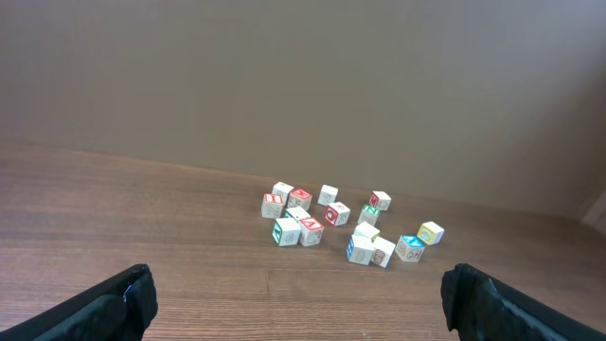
Prompt: does the pale cube @ [361, 249] fall within 19 centimeters of gripper tips
Write 1 for yes and 0 for no.
Response: 0

Prompt: Say how far the tool tip is from the baseball cube @ [409, 246]. Roughly is fine.
Response: 43 centimeters

